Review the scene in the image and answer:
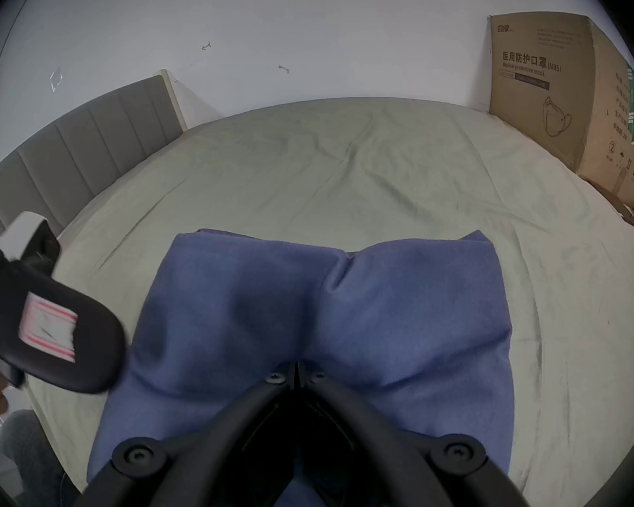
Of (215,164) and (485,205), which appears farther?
(215,164)

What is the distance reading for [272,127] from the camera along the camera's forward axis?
1.645 feet

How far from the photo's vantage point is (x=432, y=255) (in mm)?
130

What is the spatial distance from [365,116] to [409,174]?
0.335m

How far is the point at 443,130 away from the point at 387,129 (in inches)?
5.34

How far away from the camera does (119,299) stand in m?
0.167

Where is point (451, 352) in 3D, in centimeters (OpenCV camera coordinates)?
(7.9, 5.6, 10.8)

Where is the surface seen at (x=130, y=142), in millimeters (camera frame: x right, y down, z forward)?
(-731, -463, 618)

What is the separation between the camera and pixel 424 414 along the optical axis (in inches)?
3.45

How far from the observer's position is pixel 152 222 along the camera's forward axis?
0.258m

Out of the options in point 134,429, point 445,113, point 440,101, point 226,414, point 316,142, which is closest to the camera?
point 226,414

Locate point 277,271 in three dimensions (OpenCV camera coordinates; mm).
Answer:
(-25, 11, 139)

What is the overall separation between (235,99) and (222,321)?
110.6 centimetres

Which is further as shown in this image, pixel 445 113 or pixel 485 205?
pixel 445 113

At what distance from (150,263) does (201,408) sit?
0.170m

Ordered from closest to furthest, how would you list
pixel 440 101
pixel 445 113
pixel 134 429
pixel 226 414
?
pixel 226 414, pixel 134 429, pixel 445 113, pixel 440 101

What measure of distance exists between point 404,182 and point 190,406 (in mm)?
283

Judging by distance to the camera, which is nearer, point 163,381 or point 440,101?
point 163,381

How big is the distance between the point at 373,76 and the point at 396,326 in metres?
1.001

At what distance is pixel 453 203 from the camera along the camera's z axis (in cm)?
20.7

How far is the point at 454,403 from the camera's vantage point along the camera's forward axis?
88 millimetres

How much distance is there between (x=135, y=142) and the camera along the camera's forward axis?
646mm

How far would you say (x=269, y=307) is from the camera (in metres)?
0.130
